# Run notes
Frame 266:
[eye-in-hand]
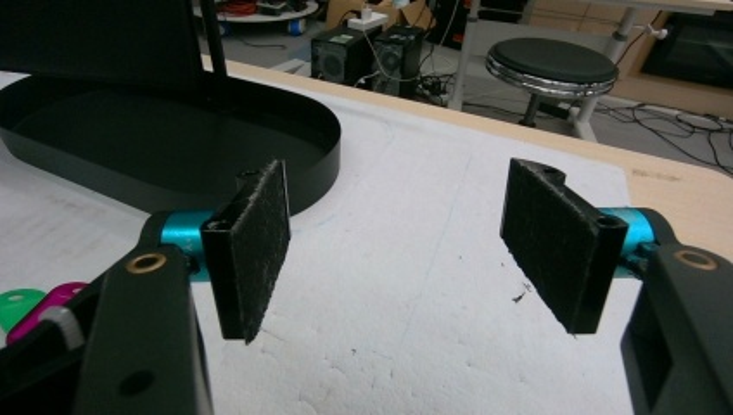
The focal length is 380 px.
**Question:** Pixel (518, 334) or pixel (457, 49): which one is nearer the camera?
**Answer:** Pixel (518, 334) is closest.

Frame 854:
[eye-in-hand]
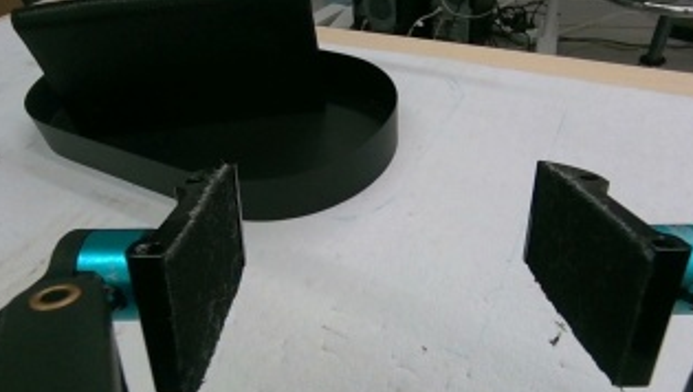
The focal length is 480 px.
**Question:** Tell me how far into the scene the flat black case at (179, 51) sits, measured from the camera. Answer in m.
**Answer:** Roughly 0.320 m from the viewpoint.

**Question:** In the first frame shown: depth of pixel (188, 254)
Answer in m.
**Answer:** Estimated at 0.080 m.

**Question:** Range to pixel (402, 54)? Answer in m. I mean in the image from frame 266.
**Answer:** About 1.601 m.

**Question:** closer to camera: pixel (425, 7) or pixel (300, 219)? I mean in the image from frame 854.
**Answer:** The nearer one is pixel (300, 219).

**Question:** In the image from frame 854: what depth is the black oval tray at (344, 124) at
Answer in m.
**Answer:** Looks like 0.339 m.

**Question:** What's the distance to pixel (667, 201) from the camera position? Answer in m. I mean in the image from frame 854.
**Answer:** That's 0.252 m.

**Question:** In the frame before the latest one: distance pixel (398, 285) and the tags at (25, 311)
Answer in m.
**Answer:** Looks like 0.182 m.

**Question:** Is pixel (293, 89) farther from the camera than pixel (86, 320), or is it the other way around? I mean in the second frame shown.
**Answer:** That's pixel (293, 89).

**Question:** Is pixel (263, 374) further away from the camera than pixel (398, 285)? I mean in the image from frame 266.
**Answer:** nope

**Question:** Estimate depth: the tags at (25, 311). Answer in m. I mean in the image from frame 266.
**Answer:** Its depth is about 0.175 m.

